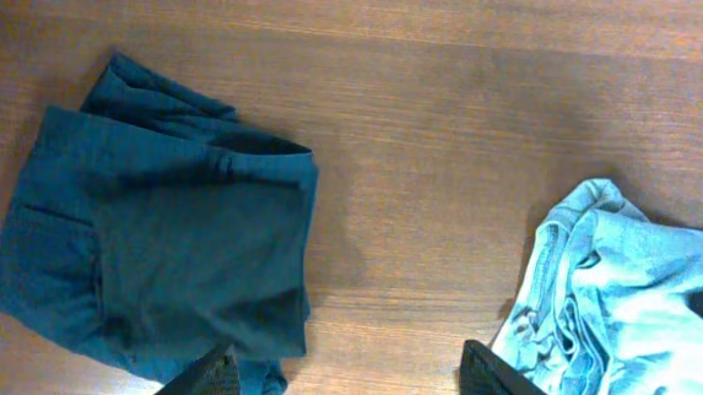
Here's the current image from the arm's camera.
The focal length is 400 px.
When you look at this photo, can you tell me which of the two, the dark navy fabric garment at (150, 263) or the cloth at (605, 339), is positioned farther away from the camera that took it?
The cloth
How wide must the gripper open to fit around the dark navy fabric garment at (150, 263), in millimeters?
~273 mm
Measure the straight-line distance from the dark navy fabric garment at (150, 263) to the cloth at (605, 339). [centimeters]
~40.7 cm
